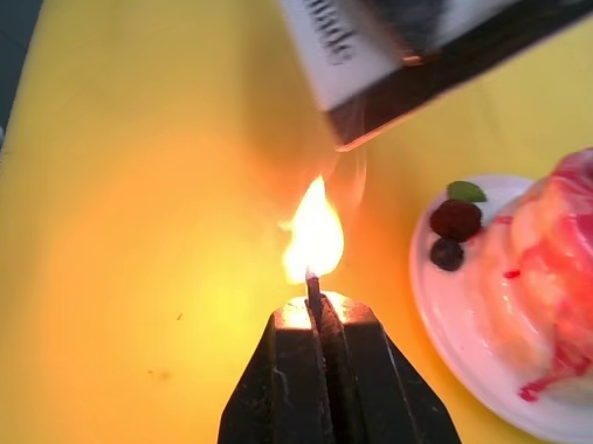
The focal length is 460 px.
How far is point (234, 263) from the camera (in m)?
0.185
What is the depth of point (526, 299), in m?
0.159
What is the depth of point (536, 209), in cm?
15.9
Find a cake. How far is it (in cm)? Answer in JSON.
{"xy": [559, 266], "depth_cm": 14.8}
